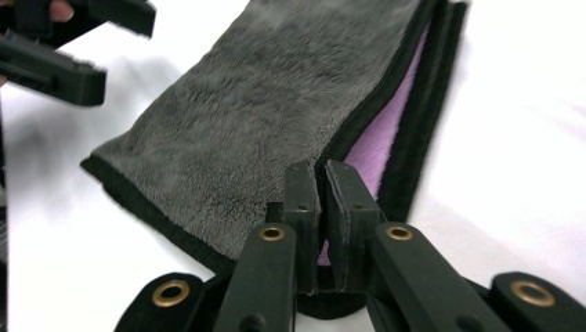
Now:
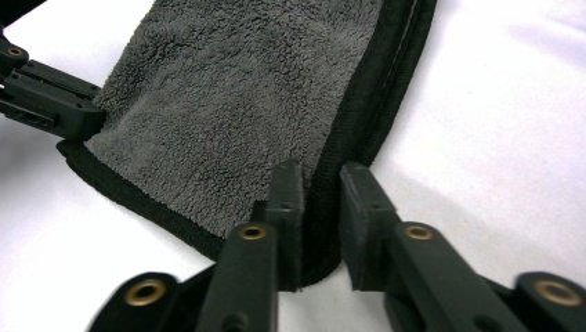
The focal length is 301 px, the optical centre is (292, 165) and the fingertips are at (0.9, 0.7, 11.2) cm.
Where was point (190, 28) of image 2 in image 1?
[222, 78]
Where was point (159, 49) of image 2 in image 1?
[194, 95]
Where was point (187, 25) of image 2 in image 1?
[220, 76]
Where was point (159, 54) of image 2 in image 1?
[192, 99]
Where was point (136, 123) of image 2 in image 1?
[165, 156]
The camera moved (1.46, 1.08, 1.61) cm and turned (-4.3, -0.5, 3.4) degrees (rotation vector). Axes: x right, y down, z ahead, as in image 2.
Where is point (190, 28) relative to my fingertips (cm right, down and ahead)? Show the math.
Match in image 1: (222, 78)
Lens distortion: small
With the camera's turn undone = (222, 78) rotated by (4.3, 0.5, -3.4) degrees = (217, 58)
Shift in y = 58 - 28 = 30 px
Pixels from centre = 58 - 165 = -107 px
Depth = (focal length * move down - pixels from centre * move ahead) / shift = (301 * 1.08 - (-107) * 1.61) / 30 = (325.08 - (-172.27)) / 30 = 497.35 / 30 = 16.6 cm
Right of the camera = (x - centre x) * depth / focal length = (190 - 292) * 16.6 / 301 = -5.6 cm
Down from the camera = (y - centre y) * depth / focal length = (28 - 165) * 16.6 / 301 = -7.6 cm
From the fingertips = (right, down, depth) - fingertips = (-5.6, -7.6, 16.6) - (0.9, 0.7, 11.2) = (-6.5, -8.3, 5.4) cm
Between the fingers? no
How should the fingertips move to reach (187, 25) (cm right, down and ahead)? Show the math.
Match in image 1: (220, 76)
Lens distortion: small
With the camera's turn undone = (220, 76) rotated by (4.3, 0.5, -3.4) degrees = (215, 56)
Shift in y = 56 - 25 = 31 px
Pixels from centre = 56 - 165 = -109 px
Depth = (focal length * move down - pixels from centre * move ahead) / shift = (301 * 1.08 - (-109) * 1.61) / 31 = (325.08 - (-175.49)) / 31 = 500.57 / 31 = 16.1 cm
Right of the camera = (x - centre x) * depth / focal length = (187 - 292) * 16.1 / 301 = -5.6 cm
Down from the camera = (y - centre y) * depth / focal length = (25 - 165) * 16.1 / 301 = -7.5 cm
From the fingertips = (right, down, depth) - fingertips = (-5.6, -7.5, 16.1) - (0.9, 0.7, 11.2) = (-6.5, -8.2, 4.9) cm
Between the fingers? no
